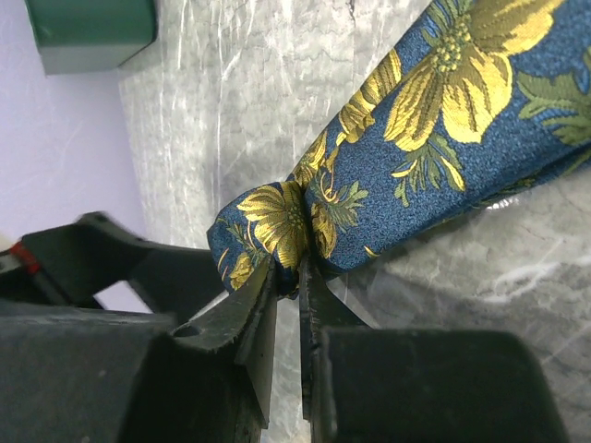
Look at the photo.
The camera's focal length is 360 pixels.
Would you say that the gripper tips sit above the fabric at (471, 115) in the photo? No.
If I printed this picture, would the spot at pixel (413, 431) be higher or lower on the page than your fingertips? The spot at pixel (413, 431) is lower in the picture.
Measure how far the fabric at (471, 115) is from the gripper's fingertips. Looks like 95mm.
